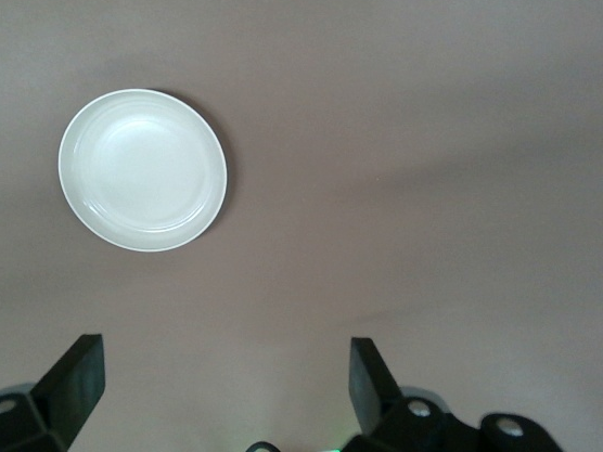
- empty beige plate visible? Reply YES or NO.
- YES.
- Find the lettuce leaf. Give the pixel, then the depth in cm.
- I can't see the lettuce leaf here.
